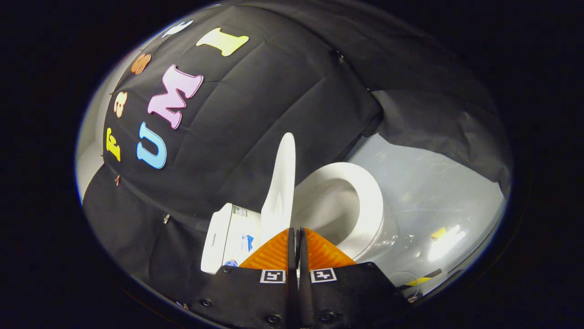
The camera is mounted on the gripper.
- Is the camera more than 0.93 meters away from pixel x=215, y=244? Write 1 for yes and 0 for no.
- 0
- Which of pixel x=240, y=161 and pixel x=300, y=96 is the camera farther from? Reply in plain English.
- It would be pixel x=240, y=161.
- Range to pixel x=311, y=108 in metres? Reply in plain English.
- Roughly 0.749 meters from the viewpoint.
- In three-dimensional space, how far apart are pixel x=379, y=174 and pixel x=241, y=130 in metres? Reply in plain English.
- Roughly 0.883 meters in a straight line.
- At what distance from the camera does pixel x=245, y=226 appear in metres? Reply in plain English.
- 0.533 meters from the camera.
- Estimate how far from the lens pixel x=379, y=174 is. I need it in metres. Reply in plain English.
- 0.832 meters or so.
